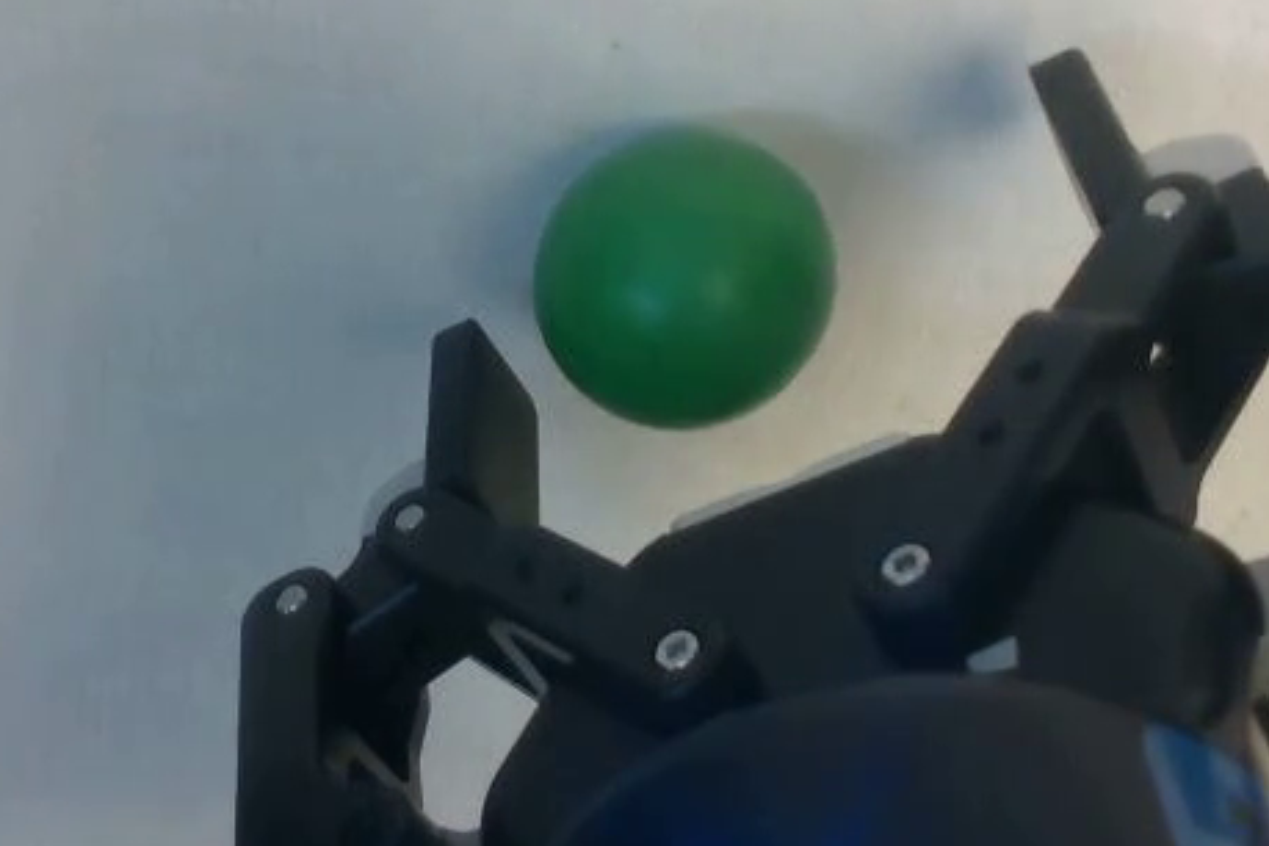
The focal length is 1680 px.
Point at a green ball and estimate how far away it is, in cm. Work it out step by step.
Location: (681, 277)
Edge pixels: (534, 277), (836, 277)
Size in the image = 836 − 534 = 302 px
Actual size ≈ 4.3 cm
Distance from the camera = focal length × actual size ÷ size in the image = 1680 × 4.3 ÷ 302 = 23.9 cm
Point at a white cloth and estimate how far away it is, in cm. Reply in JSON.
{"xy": [87, 106], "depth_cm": 25.7}
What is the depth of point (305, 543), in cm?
31.3
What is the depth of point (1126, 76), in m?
0.245
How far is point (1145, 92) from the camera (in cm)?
24.7
